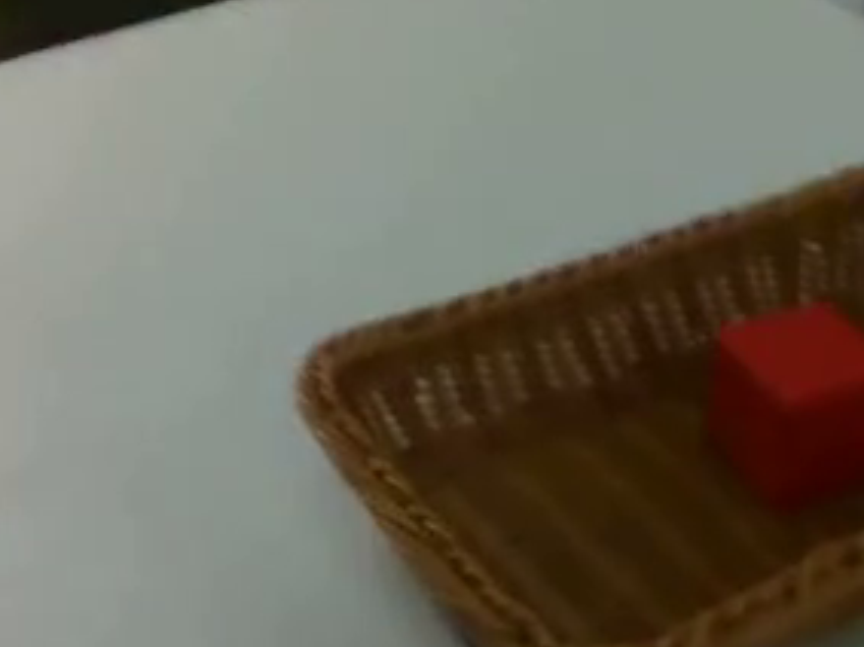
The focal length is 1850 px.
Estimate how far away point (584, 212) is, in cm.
84.9
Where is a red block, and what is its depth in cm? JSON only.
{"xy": [804, 410], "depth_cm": 63.2}
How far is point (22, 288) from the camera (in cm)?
78.4
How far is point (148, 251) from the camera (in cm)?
81.1
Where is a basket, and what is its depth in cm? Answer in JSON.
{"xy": [514, 425], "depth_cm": 68.9}
